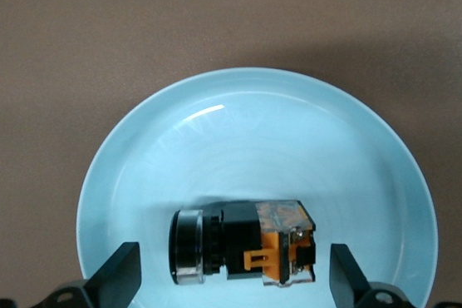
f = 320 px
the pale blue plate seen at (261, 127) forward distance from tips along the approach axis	0.7 centimetres.
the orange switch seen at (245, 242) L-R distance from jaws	0.6 centimetres to the right.
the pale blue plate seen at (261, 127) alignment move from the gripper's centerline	1.3 centimetres to the right / 6.8 centimetres up.
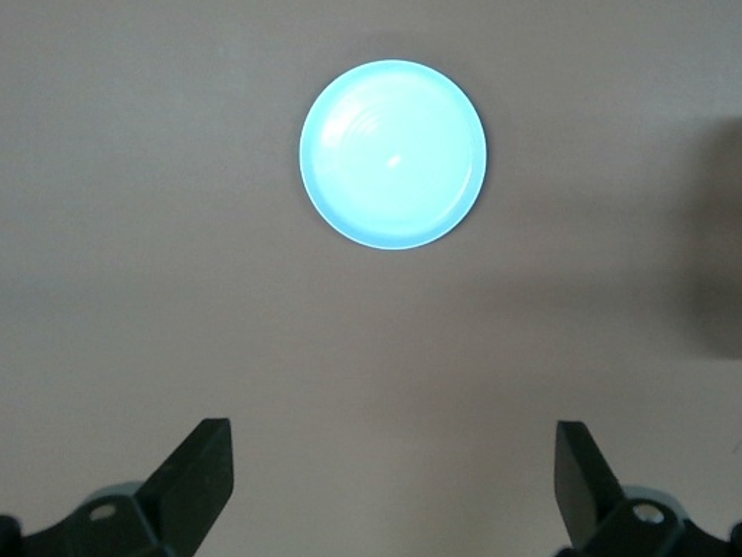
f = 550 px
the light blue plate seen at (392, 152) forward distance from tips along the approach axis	40.1 centimetres.
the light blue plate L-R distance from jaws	2.6 centimetres to the left.
